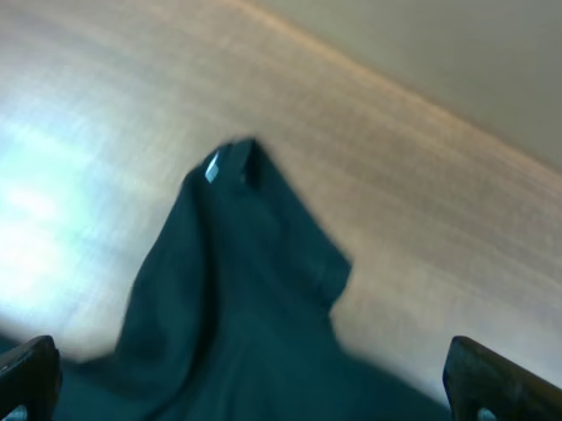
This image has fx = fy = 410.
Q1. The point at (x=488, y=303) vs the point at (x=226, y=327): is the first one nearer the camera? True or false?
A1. False

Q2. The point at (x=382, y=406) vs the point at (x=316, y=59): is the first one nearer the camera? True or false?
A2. True

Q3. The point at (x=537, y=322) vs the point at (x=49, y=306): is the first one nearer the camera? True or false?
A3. False

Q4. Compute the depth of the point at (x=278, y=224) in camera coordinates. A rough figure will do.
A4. 308mm

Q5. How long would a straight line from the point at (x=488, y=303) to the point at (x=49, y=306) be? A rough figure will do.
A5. 333mm

